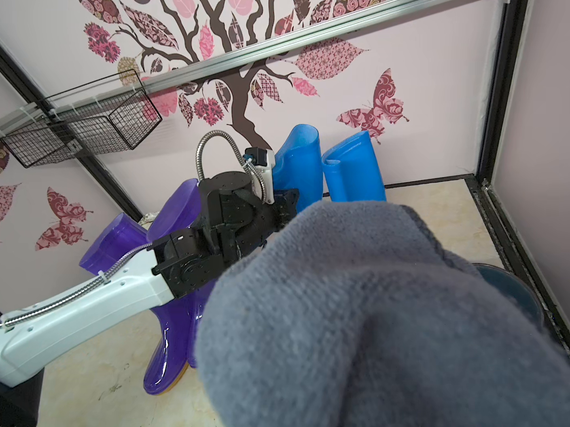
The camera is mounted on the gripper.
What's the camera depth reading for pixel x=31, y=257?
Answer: Roughly 32.5 inches
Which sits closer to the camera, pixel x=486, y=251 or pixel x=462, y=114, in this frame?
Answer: Pixel x=486, y=251
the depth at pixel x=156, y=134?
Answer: Roughly 34.9 inches
